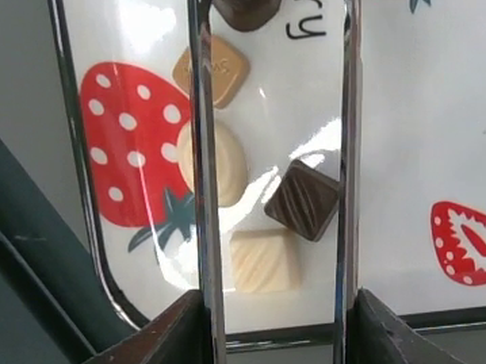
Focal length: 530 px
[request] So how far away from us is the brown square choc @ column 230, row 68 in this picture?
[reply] 215 mm
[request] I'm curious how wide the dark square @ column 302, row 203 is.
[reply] 25 mm
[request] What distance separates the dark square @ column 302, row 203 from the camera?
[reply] 216 mm
